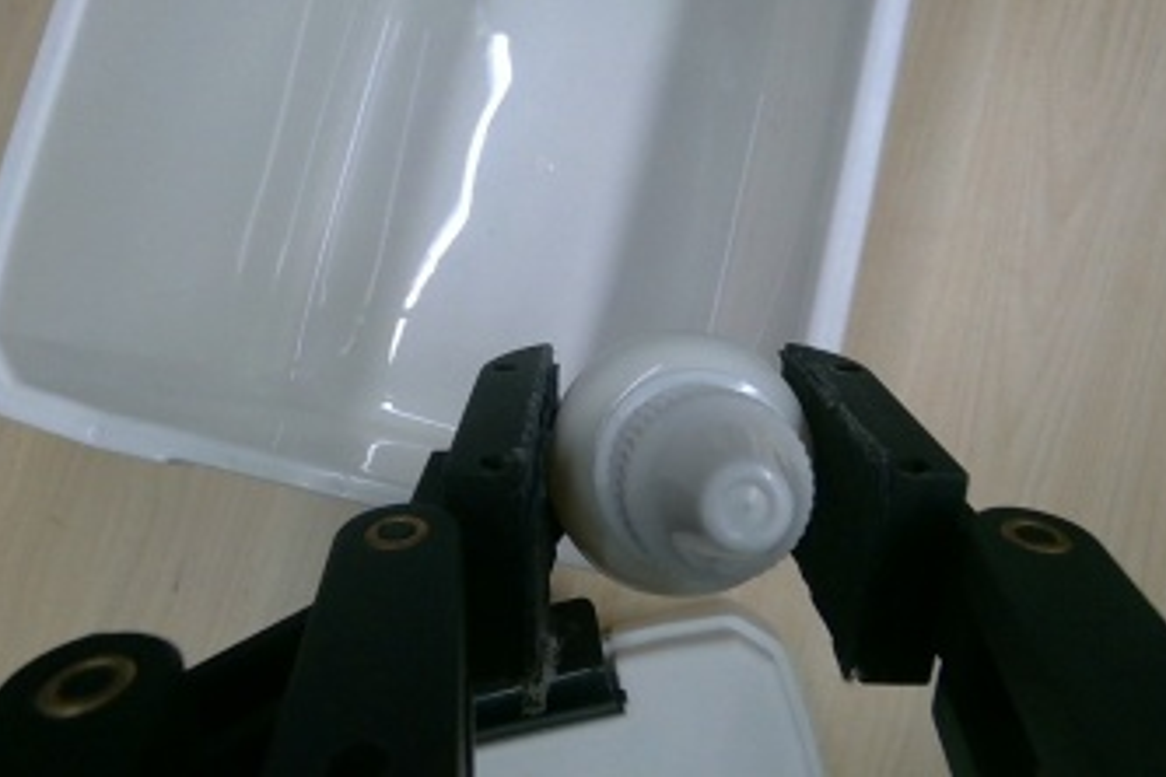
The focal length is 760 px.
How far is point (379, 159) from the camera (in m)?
0.291
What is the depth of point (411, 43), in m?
0.295
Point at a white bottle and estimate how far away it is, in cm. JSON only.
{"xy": [681, 481], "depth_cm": 8.0}
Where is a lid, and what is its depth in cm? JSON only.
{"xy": [712, 722], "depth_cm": 23.8}
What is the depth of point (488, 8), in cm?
29.5
